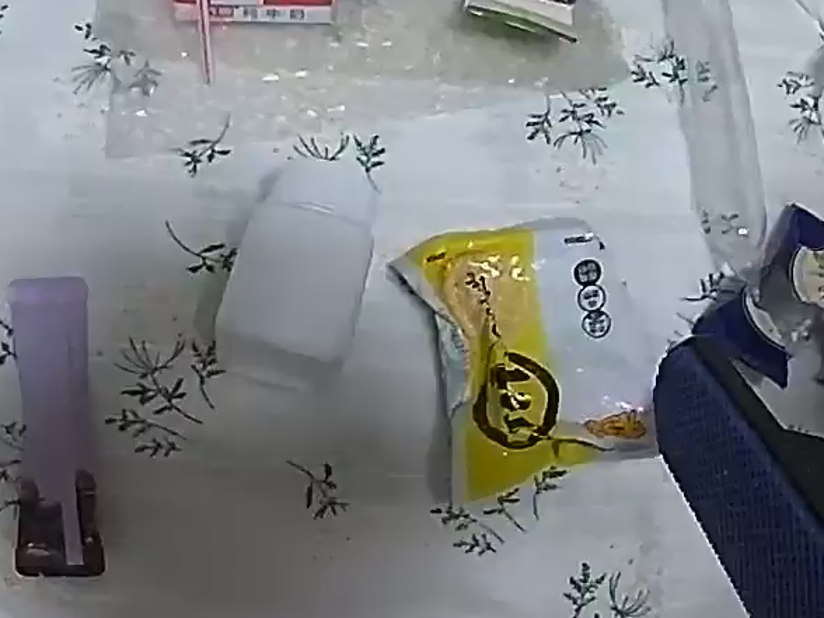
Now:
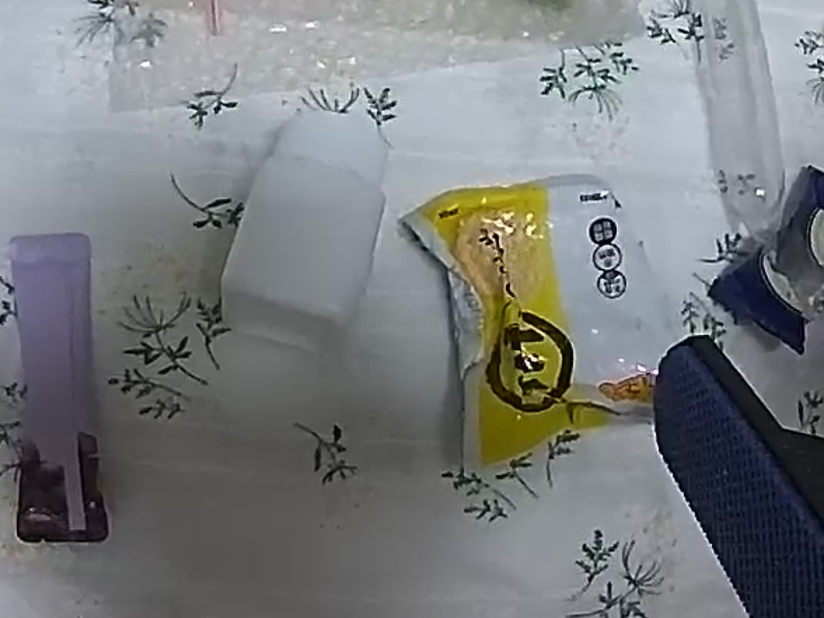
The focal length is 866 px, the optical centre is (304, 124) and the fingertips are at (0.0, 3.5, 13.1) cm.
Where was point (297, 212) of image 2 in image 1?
[289, 256]
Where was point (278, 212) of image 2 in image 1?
[270, 256]
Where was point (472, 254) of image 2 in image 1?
[459, 297]
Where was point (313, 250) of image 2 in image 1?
[304, 292]
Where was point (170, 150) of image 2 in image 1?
[164, 196]
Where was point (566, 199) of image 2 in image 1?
[552, 242]
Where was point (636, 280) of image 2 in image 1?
[621, 320]
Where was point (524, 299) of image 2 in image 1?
[510, 339]
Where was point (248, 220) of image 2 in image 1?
[241, 264]
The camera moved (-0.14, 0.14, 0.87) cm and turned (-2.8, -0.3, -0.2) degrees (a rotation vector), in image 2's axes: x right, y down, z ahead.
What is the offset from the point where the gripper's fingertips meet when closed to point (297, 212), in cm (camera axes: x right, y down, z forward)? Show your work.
Match in image 1: (289, 256)
Lens distortion: small
Without the rotation = (289, 256) rotated by (2.8, 0.3, 0.2) degrees = (293, 213)
Disparity in x = 293 - 297 = -4 px, too small to triangulate
Depth by eye: about 26.2 cm
Right of the camera = (x - centre x) * depth / focal length = (297 - 304) * 26.2 / 866 = -0.2 cm
Down from the camera = (y - centre y) * depth / focal length = (212 - 124) * 26.2 / 866 = 2.7 cm
Offset = (right, down, depth) - fingertips = (-0.2, 2.7, 26.2) - (0.0, 3.5, 13.1) = (-0.2, -0.8, 13.1) cm
Between the fingers? no
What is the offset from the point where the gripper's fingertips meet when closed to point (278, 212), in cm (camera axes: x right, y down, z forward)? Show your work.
Match in image 1: (270, 256)
Lens distortion: small
Without the rotation = (270, 256) rotated by (2.8, 0.3, 0.2) degrees = (274, 213)
Disparity in x = 274 - 278 = -4 px, too small to triangulate
Depth by eye: about 26.1 cm
Right of the camera = (x - centre x) * depth / focal length = (278 - 304) * 26.1 / 866 = -0.8 cm
Down from the camera = (y - centre y) * depth / focal length = (212 - 124) * 26.1 / 866 = 2.7 cm
Offset = (right, down, depth) - fingertips = (-0.8, 2.7, 26.1) - (0.0, 3.5, 13.1) = (-0.8, -0.8, 13.0) cm
Between the fingers? no
